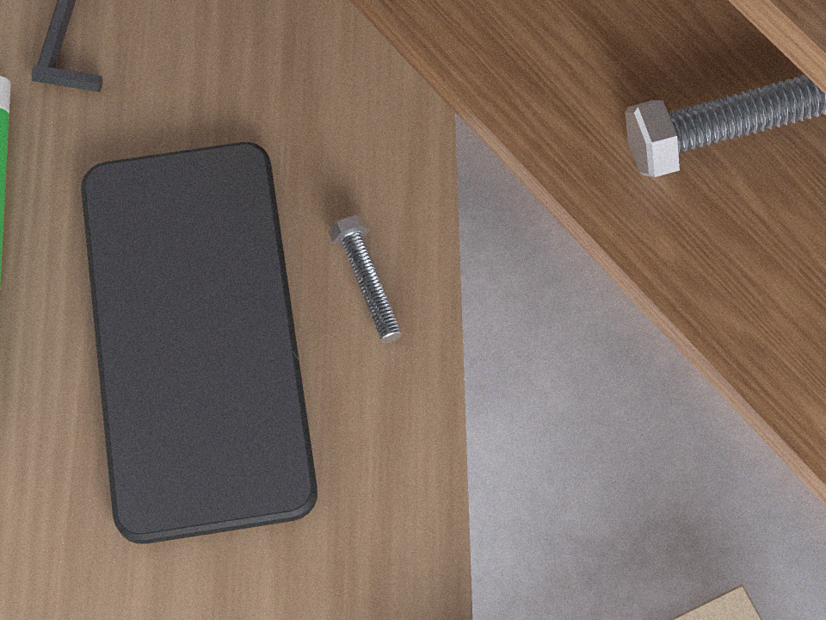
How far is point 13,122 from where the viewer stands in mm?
668

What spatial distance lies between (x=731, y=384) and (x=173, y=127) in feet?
0.735

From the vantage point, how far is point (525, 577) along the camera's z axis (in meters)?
0.600

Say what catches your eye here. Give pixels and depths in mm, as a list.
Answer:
- bolt (366, 274): 633 mm

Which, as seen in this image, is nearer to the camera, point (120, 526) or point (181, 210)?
point (120, 526)

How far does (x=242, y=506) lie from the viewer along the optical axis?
60.3cm

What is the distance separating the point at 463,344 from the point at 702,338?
0.083m

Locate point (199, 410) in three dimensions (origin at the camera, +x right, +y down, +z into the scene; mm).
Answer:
(-73, 34, 616)

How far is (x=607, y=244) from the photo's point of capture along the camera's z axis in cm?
63.1

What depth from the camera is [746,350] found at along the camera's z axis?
24.22 inches

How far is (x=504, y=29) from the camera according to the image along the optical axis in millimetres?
664

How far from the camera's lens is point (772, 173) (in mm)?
641

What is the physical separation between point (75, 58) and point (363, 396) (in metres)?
0.174

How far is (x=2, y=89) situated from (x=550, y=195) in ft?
0.671

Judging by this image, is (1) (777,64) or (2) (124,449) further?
(1) (777,64)

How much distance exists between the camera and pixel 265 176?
64.9 centimetres

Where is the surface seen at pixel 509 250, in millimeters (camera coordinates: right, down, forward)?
(35, -21, 646)
